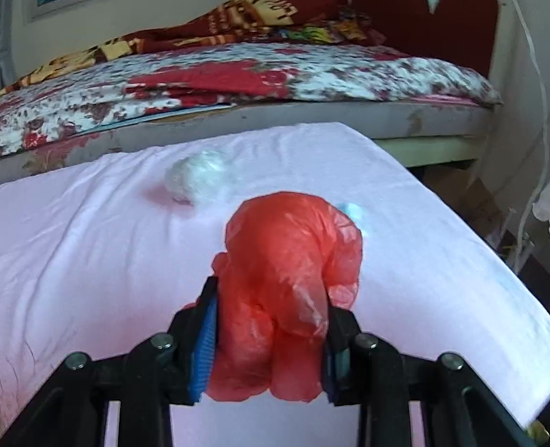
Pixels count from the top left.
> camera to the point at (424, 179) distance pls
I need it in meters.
0.954
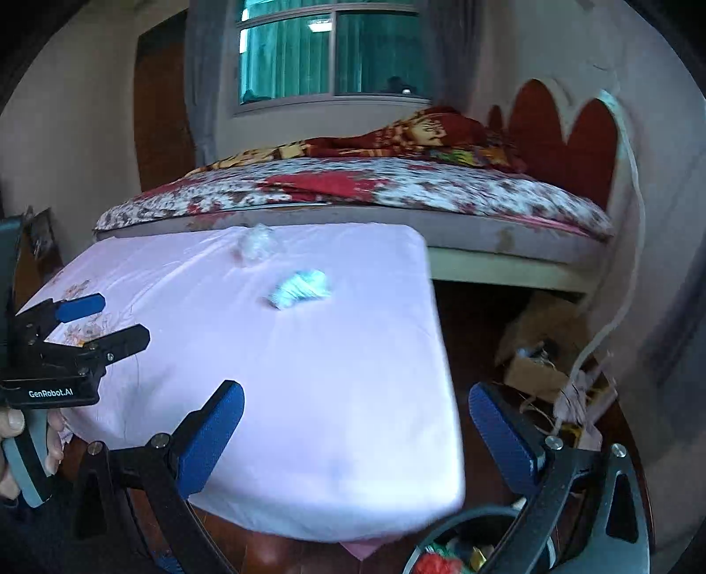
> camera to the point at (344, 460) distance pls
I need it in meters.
0.184
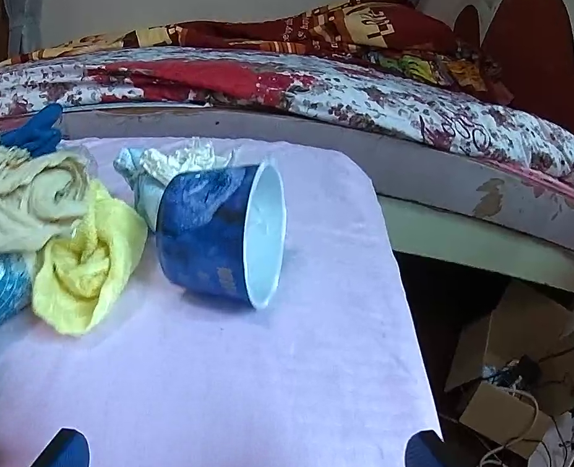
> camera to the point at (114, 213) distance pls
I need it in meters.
0.214
